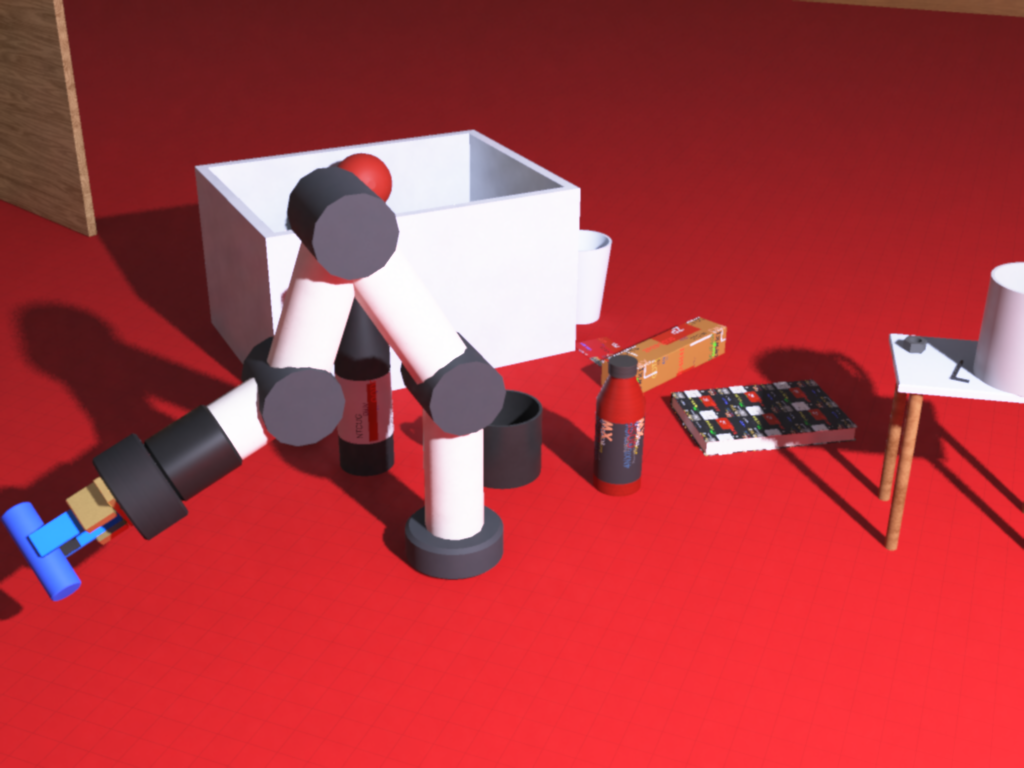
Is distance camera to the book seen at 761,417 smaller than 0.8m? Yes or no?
no

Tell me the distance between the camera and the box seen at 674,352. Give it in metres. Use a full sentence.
The depth of the box seen at 674,352 is 1.56m.

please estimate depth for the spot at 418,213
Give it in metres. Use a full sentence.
The camera is separated from the spot at 418,213 by 1.46m.

